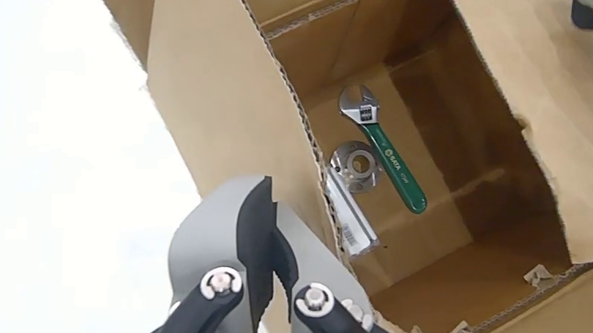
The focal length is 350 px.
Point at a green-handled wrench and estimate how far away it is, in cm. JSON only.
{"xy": [383, 156], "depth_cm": 37.1}
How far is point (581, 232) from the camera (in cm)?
21.0
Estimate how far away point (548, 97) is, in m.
0.21
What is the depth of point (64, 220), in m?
0.36
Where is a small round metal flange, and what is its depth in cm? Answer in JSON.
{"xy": [356, 166], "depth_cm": 37.5}
